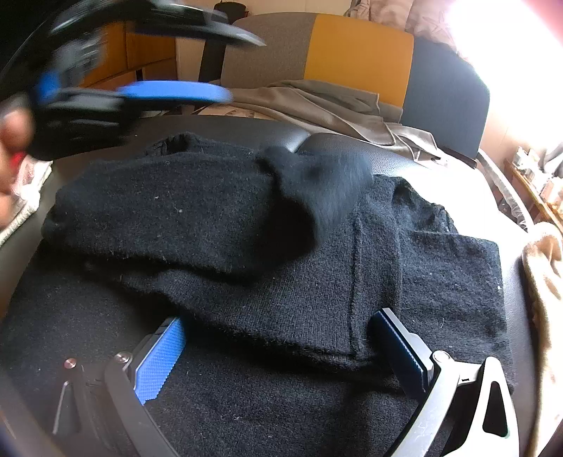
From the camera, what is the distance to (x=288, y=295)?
10.0 cm

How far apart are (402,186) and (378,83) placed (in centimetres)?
67.2

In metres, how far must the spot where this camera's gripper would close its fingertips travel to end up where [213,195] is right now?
0.084

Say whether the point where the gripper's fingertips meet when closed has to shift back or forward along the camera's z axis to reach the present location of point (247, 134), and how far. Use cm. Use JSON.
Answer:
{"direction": "forward", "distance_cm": 14.5}

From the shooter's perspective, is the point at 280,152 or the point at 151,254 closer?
the point at 151,254

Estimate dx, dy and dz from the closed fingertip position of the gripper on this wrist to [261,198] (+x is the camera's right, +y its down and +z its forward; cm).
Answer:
(-1.3, -6.8, 0.9)

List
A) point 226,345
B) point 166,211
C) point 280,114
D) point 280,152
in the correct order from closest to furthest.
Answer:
point 226,345, point 166,211, point 280,152, point 280,114

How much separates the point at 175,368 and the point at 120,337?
0.042 meters

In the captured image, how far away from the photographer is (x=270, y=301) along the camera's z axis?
3.85 inches

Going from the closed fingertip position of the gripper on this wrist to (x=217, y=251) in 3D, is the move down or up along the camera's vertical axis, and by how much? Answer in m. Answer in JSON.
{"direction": "up", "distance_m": 0.034}

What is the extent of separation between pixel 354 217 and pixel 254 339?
9.7cm

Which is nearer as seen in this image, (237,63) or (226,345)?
(226,345)

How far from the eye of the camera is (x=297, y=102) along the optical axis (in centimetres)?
54.3

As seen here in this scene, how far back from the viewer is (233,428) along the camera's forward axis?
0.075m

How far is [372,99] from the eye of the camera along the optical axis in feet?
1.683

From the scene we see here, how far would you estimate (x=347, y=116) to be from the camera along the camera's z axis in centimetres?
55.5

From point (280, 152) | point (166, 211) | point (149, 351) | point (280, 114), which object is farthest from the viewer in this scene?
point (280, 114)

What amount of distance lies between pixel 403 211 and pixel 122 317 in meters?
0.226

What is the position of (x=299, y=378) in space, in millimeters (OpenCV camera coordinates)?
(9, 64, 92)

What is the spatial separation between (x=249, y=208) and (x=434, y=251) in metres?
0.138

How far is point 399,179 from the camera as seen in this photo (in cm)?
17.8

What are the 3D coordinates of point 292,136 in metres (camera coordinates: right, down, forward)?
(0.016, -0.154, 0.276)

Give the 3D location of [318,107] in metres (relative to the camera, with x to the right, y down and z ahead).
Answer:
(0.113, -0.410, 0.537)

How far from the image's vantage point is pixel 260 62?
0.632 m

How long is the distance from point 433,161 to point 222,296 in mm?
654

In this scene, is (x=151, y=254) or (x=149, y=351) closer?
(x=149, y=351)

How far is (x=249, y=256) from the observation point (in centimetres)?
11.2
